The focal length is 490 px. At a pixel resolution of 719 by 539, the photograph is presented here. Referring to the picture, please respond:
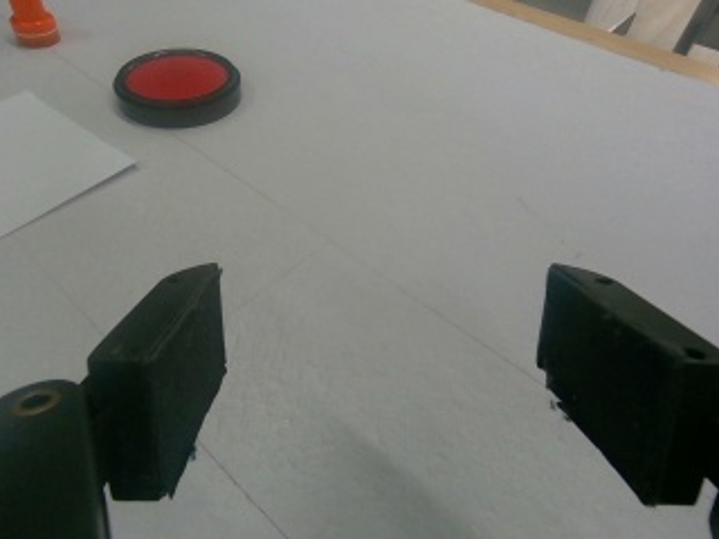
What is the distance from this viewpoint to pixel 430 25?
372 mm

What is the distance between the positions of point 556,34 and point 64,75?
0.347m

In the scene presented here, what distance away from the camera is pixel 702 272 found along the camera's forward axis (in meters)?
0.213

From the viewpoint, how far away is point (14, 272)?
0.180m

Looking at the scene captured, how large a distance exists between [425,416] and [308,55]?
0.260m

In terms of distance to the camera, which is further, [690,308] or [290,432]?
[690,308]

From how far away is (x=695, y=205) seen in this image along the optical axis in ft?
0.804

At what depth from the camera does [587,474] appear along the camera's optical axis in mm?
148

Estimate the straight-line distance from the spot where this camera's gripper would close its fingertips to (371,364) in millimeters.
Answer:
61

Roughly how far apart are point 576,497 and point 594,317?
0.282ft

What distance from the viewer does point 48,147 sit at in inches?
9.22

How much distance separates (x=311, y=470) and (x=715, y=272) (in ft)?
0.620

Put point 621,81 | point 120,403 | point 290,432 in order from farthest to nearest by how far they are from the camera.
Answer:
1. point 621,81
2. point 290,432
3. point 120,403

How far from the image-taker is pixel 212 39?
329 millimetres

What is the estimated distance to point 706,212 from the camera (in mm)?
242

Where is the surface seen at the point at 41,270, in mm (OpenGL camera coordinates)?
(-123, 0, -182)

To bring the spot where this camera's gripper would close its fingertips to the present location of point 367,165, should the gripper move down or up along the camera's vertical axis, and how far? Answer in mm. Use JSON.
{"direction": "up", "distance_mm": 59}

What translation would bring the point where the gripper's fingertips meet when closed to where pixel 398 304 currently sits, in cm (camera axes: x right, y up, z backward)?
(1.1, -0.7, -7.4)

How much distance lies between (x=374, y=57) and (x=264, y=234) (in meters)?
0.186

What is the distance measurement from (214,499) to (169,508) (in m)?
0.012

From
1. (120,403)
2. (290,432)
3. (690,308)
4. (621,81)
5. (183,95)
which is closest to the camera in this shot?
(120,403)

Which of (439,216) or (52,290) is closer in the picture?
(52,290)

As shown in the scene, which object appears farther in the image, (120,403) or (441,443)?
(441,443)

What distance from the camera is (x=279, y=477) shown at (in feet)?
0.458

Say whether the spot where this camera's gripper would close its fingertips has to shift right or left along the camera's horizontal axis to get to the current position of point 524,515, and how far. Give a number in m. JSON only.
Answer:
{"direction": "right", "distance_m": 0.042}

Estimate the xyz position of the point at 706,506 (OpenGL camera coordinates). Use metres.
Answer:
(0.094, -0.064, -0.136)

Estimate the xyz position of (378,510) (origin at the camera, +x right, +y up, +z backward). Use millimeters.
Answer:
(5, -67, -136)
